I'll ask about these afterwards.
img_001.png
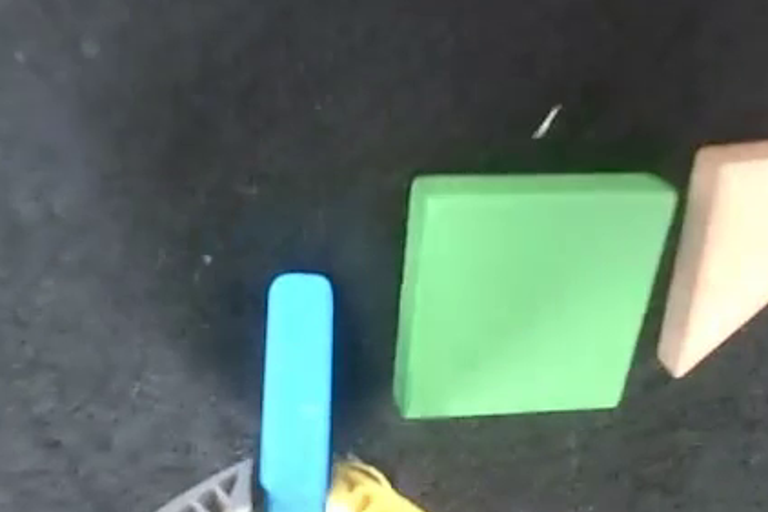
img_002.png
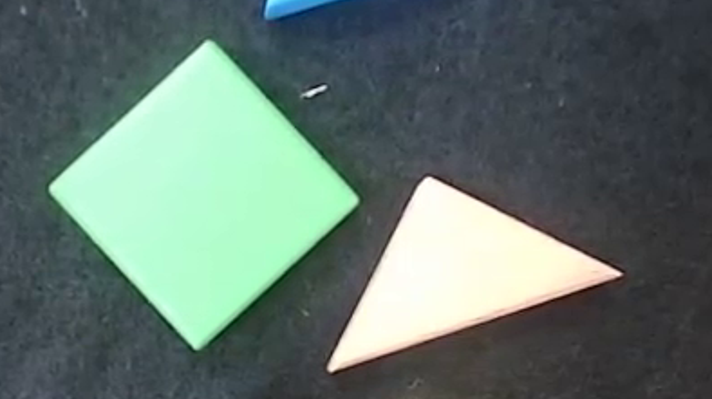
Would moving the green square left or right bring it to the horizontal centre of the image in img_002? Right.
